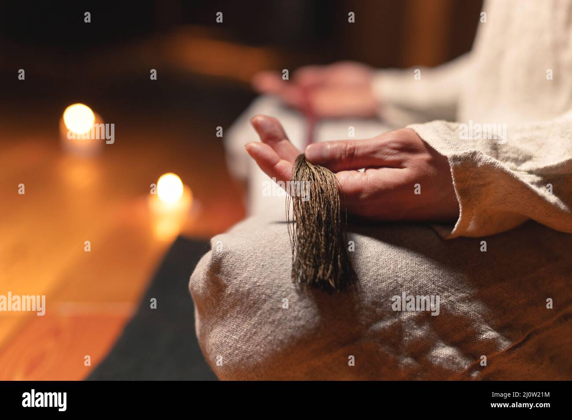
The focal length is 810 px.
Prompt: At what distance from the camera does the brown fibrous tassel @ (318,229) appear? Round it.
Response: Roughly 58 centimeters

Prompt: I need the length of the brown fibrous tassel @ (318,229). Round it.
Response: Roughly 10 centimeters

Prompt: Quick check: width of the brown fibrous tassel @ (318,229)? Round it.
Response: Roughly 4 centimeters

